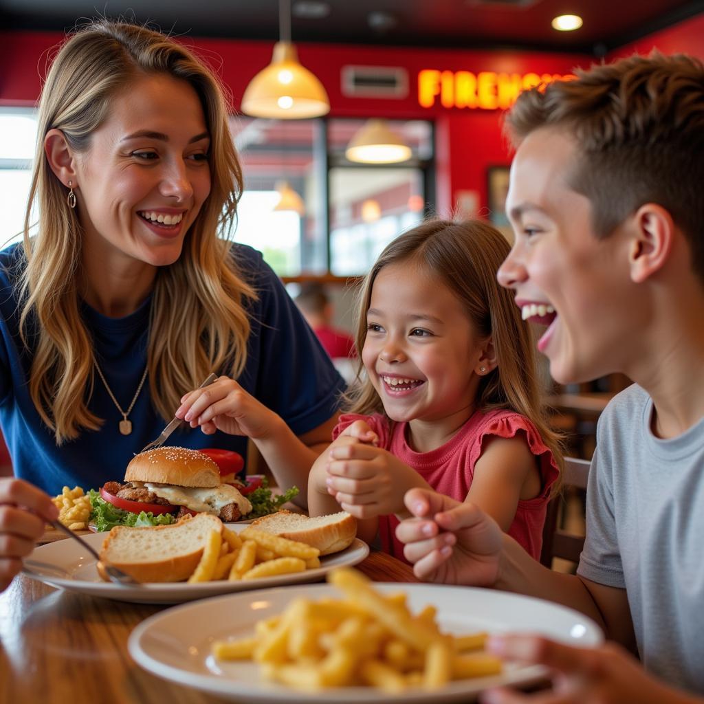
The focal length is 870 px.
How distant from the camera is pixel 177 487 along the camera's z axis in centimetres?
183

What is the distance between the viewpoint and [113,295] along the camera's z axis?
8.12 ft

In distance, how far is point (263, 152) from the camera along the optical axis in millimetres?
12750

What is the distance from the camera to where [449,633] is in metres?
0.96

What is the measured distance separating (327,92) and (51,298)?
8.62 m

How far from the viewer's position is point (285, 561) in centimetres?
126

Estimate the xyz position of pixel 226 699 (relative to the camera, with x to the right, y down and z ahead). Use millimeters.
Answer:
(-126, 348, 876)

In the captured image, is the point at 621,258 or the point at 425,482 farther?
the point at 425,482

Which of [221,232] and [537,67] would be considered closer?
[221,232]

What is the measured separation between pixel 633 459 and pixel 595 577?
0.22 metres

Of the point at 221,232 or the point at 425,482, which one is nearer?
the point at 425,482

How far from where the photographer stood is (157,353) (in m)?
2.39

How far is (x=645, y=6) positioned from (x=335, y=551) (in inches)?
378

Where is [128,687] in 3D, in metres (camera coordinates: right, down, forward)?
(-0.24, 0.36, 0.93)

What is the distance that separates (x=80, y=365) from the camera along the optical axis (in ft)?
7.43

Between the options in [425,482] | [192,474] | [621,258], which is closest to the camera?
[621,258]

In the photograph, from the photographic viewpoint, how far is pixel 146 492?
1802 mm

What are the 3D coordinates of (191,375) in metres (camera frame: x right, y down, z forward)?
(-0.44, 0.06, 2.38)

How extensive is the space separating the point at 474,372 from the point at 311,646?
122 cm

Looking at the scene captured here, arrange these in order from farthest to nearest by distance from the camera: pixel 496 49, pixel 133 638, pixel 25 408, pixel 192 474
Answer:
pixel 496 49
pixel 25 408
pixel 192 474
pixel 133 638

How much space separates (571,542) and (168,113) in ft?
4.71

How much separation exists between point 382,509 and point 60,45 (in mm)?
1959

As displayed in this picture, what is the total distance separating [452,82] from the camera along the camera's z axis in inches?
423
